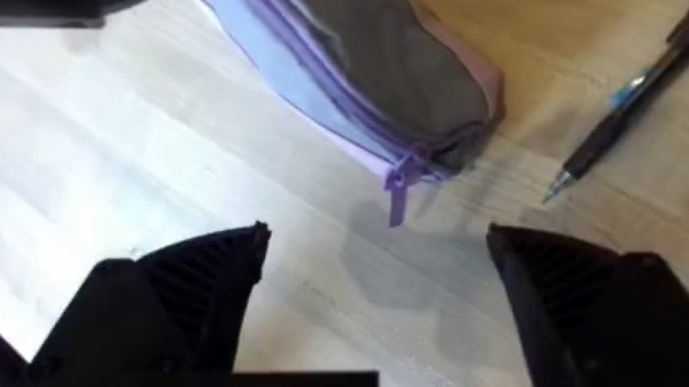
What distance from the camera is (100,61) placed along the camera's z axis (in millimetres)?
392

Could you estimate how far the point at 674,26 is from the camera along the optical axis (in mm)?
218

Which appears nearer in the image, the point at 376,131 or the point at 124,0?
the point at 376,131

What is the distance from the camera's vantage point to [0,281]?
468 mm

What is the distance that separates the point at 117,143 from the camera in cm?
38.7

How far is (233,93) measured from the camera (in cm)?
33.5

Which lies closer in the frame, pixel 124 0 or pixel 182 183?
pixel 124 0

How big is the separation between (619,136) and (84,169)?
15.07 inches

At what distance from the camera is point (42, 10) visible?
9.07 inches

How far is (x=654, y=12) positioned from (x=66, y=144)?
1.376 feet

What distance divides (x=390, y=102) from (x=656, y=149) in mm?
130

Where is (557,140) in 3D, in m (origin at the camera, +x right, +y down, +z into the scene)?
(0.107, -0.027, 0.242)

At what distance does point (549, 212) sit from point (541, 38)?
0.09m

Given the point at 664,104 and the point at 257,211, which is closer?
the point at 664,104

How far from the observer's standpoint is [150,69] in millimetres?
369

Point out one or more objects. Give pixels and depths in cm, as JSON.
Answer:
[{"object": "bag", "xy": [341, 51], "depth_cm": 19.5}, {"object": "pen", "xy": [664, 71], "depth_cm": 21.4}]

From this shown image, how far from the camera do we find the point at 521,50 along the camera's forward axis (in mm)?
249

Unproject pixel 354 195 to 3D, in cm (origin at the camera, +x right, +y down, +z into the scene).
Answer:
(0.6, 0.1, 29.7)
